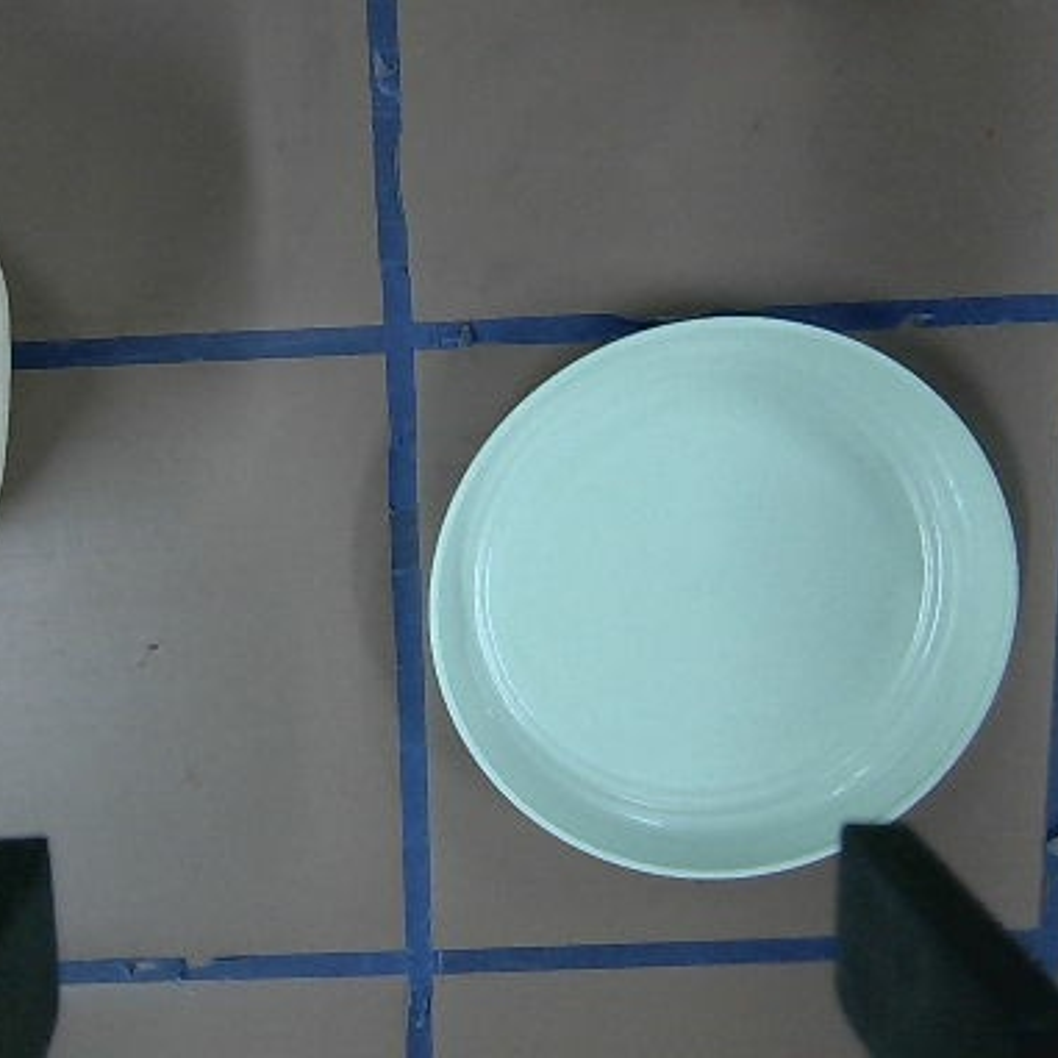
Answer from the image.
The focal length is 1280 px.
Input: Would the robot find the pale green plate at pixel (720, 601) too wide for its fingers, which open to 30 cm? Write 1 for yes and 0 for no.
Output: 0
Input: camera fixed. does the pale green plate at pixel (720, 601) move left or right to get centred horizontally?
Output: left
